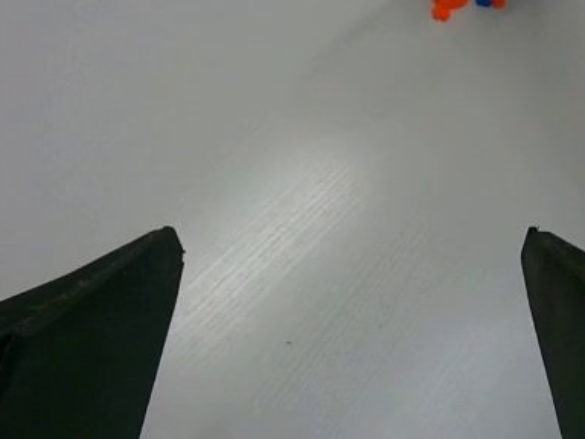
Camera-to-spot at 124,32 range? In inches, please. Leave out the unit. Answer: 17.8
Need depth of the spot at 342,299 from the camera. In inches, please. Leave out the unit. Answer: 17.2
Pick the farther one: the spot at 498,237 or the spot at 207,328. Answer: spot at 498,237
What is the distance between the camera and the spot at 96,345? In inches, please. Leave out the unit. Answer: 4.5
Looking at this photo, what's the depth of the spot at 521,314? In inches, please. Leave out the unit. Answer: 18.8
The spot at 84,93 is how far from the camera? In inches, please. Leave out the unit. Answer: 16.9
